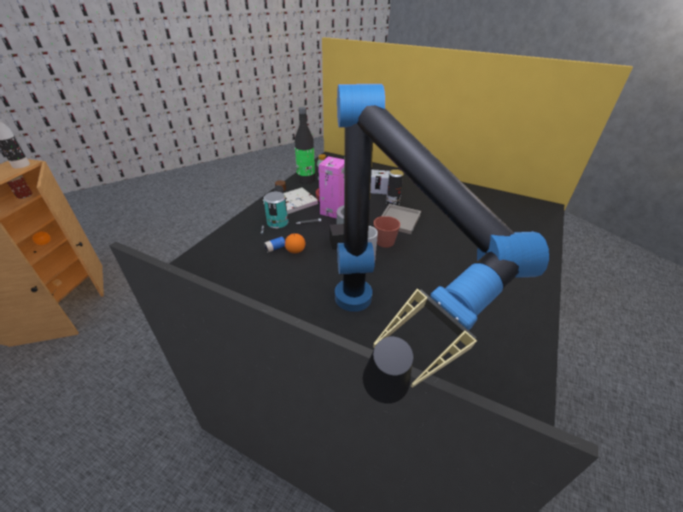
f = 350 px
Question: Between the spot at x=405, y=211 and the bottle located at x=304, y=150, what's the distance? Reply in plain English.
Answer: ~47 cm

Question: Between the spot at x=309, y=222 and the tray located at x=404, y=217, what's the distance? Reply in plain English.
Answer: ~35 cm

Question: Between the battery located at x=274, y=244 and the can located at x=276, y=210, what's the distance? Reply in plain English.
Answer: ~13 cm

